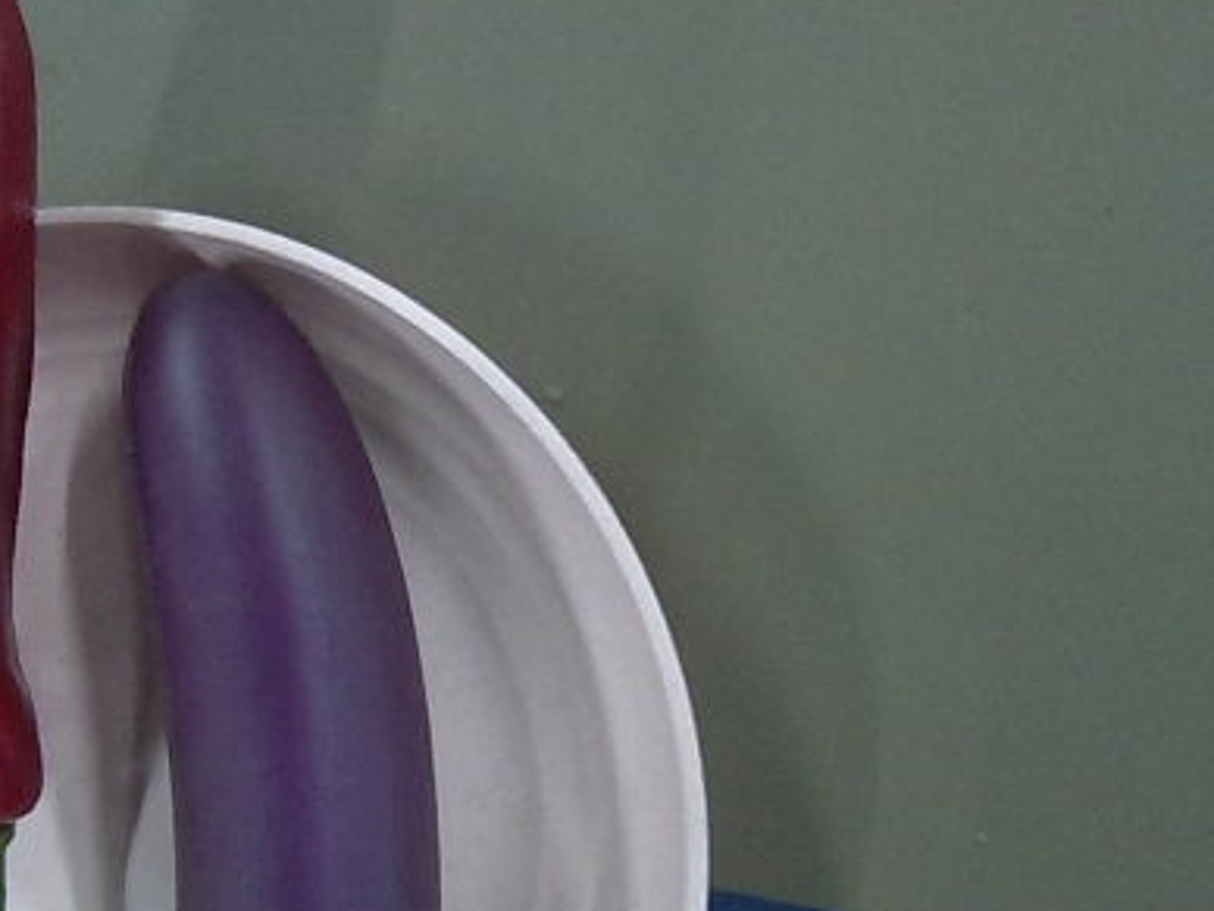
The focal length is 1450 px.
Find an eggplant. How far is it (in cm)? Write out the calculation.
Pixel: (270, 561)
Edge pixels: (174, 784), (433, 771)
Size in the image = √((433 − 174)² + (784 − 771)²) = 259 px
True size ≈ 3.8 cm
Distance from the camera = focal length × true size / size in the image = 1450 × 3.8 / 259 = 21.3 cm
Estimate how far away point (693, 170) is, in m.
0.241
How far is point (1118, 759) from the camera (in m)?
0.226
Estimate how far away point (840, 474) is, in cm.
23.5
